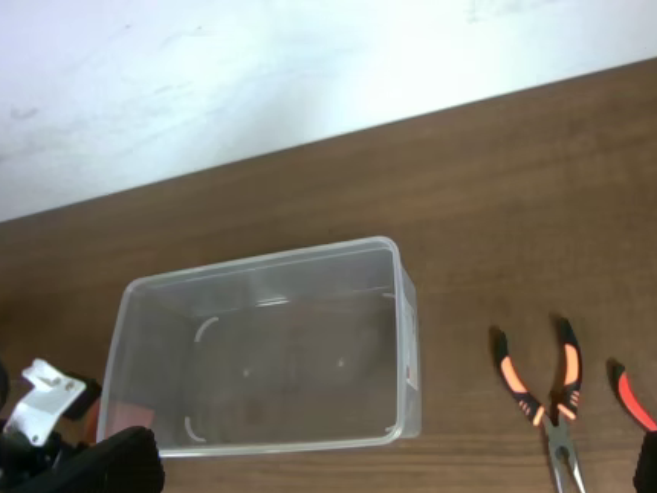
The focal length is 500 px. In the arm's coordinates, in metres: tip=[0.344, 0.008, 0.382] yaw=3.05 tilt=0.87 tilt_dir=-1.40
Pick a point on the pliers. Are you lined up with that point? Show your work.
Pliers: at (563, 397)
Where the gripper would land if it went straight down: (530, 479)
Error right in the picture ≈ 0.036 m
Error up in the picture ≈ 0.069 m
Picture right, in the arm's axes = (cos(yaw), sin(yaw)) = (cos(3.05), sin(3.05)) = (-0.996, 0.091)
Picture up, in the arm's axes = (-sin(yaw), cos(yaw)) = (-0.091, -0.996)
Move = error right · picture right + error up · picture up = 0.036 · (-0.996, 0.091) + 0.069 · (-0.091, -0.996) = (-0.042, -0.065) m
Target = tip + move = (0.344, 0.008) + (-0.042, -0.065) = (0.302, -0.057) m
Length of the move = √((-0.042)² + (-0.065)²) = 0.077 m
Lined up (within 0.02 m)? 0.077 ≥ 0.02, so no
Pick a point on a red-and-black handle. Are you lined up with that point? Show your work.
Red-and-black handle: at (532, 409)
Where the gripper would land if it went straight down: (530, 479)
Error right in the picture ≈ 0.008 m
Error up in the picture ≈ 0.059 m
Picture right, in the arm's axes = (cos(yaw), sin(yaw)) = (cos(3.05), sin(3.05)) = (-0.996, 0.091)
Picture up, in the arm's axes = (-sin(yaw), cos(yaw)) = (-0.091, -0.996)
Move = error right · picture right + error up · picture up = 0.008 · (-0.996, 0.091) + 0.059 · (-0.091, -0.996) = (-0.013, -0.058) m
Target = tip + move = (0.344, 0.008) + (-0.013, -0.058) = (0.331, -0.050) m
Length of the move = √((-0.013)² + (-0.058)²) = 0.059 m
Lined up (within 0.02 m)? 0.059 ≥ 0.02, so no
